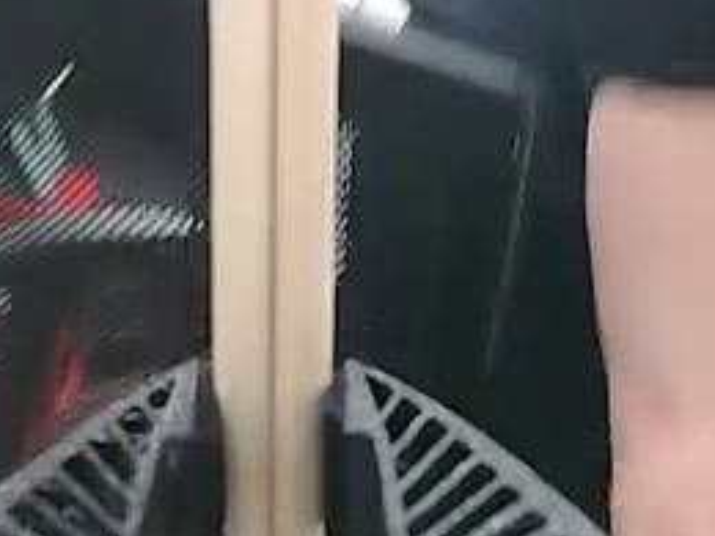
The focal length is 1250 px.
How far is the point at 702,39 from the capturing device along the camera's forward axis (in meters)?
0.43

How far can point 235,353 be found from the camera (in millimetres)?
135

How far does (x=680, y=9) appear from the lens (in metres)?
0.43

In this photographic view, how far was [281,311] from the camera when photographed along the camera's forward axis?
135mm
